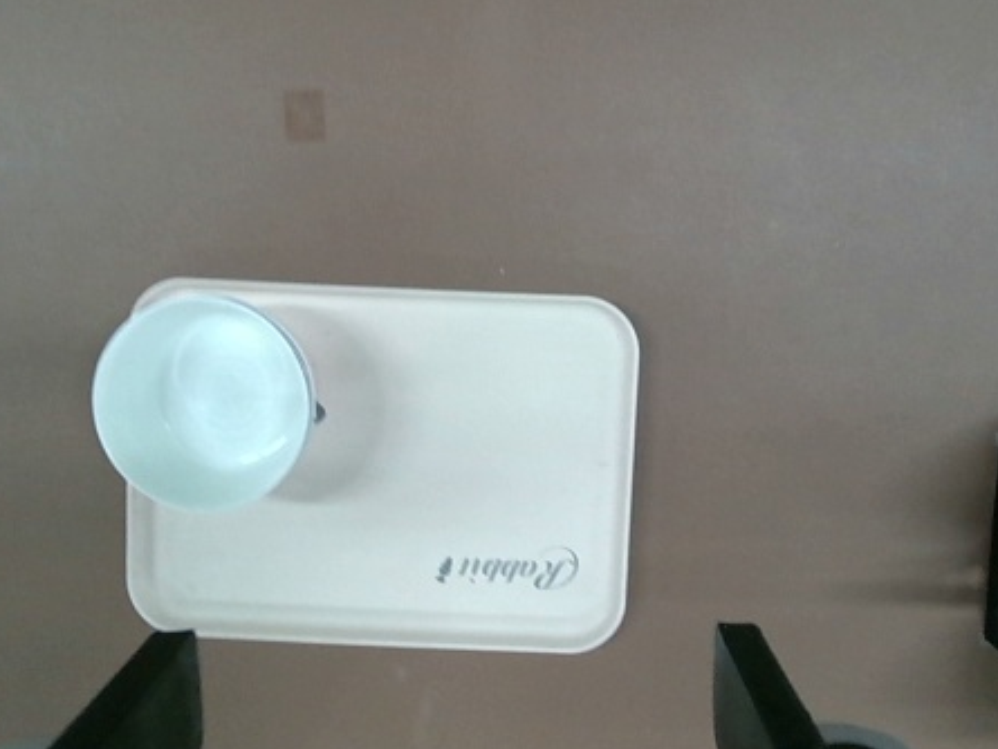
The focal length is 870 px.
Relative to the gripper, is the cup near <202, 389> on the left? yes
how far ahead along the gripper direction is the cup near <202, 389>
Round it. 0.35 metres
